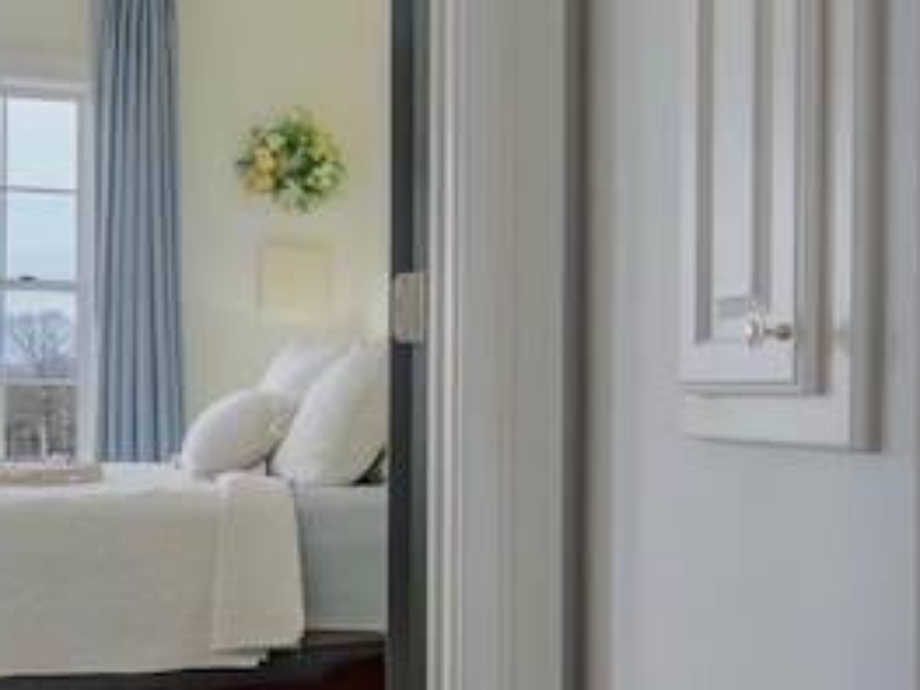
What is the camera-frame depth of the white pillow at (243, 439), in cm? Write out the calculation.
Edge pixels: (187, 430), (286, 430)
Physical span parallel to the image plane ≈ 27.0 cm
Span in pixels = 286 - 187 = 99 px
Focal length ≈ 1530 px
Distance from the camera = focal length · physical span / span in pixels = 1530 · 27.0 / 99 = 417.3 cm
